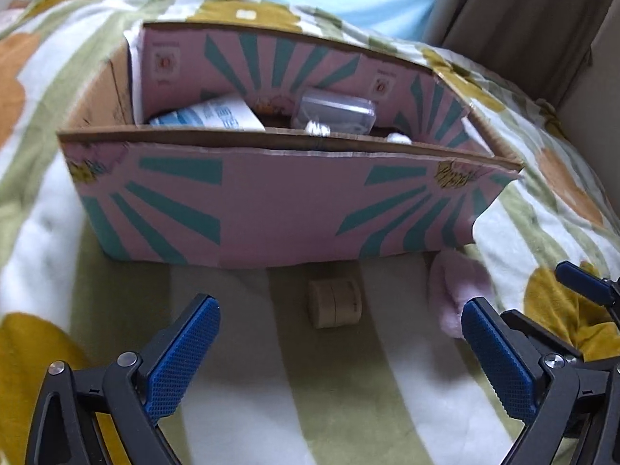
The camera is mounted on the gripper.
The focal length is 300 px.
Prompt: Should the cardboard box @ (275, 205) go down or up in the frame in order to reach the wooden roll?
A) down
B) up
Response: A)

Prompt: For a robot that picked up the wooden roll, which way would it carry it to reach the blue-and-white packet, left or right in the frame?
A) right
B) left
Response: B)

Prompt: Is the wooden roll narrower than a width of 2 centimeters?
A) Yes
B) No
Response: B)

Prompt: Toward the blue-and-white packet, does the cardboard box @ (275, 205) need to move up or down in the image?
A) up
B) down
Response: A)

